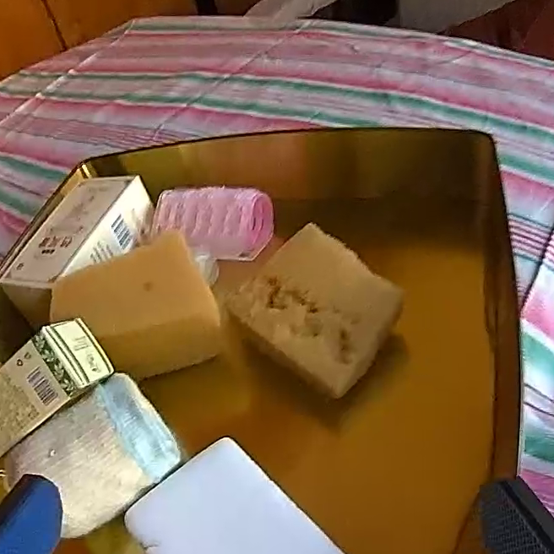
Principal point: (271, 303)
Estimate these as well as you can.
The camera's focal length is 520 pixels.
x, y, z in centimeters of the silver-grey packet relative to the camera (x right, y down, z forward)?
[-6.7, 4.9, 19.0]

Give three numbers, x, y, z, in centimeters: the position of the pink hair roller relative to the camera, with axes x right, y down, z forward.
[-3.1, -5.9, 28.9]

